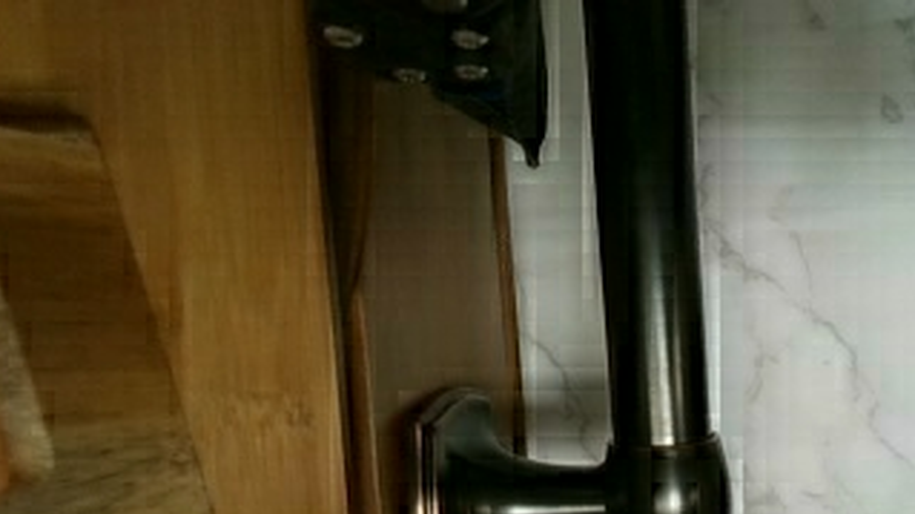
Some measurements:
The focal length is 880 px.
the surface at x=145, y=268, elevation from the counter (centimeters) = 12.8
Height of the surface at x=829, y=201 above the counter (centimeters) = 0.0
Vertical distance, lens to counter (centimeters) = 26.4
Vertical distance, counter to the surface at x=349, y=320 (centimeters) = 11.8
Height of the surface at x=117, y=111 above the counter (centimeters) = 12.7
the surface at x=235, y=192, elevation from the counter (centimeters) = 12.7
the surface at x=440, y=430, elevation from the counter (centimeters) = 9.3
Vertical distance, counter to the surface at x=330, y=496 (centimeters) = 12.7
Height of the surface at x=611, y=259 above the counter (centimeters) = 8.2
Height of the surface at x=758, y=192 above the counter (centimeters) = 0.0
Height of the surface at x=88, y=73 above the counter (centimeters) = 12.7
